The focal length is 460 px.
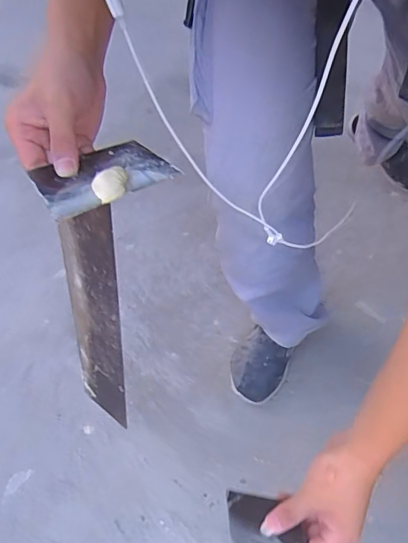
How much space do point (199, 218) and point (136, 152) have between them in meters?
0.668

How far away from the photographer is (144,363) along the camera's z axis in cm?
86.9

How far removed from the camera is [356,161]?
1251mm

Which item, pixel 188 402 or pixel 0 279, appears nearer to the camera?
pixel 188 402

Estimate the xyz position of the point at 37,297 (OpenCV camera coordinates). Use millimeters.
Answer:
(-345, 54, 957)

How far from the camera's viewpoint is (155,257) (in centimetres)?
105.1

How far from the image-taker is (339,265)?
1179 mm

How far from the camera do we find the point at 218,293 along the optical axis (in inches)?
38.90

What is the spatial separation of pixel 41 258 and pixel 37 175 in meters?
0.677

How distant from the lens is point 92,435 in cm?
75.6

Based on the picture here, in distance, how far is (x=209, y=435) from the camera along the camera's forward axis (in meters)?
0.770

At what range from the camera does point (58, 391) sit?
808mm

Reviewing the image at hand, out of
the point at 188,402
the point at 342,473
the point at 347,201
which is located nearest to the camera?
the point at 342,473

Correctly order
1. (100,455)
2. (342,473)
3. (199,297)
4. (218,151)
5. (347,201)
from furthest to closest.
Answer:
(347,201) → (199,297) → (100,455) → (218,151) → (342,473)

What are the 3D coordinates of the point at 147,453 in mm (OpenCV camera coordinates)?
(-92, 298, 740)

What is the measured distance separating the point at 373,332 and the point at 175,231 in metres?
0.496

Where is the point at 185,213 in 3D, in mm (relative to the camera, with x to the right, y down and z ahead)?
(-45, -138, 1119)

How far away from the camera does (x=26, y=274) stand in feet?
3.300

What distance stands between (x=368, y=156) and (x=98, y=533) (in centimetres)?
97.9

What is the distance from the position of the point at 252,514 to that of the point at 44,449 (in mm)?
418

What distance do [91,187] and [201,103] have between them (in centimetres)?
19.2

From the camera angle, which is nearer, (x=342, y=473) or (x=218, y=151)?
(x=342, y=473)
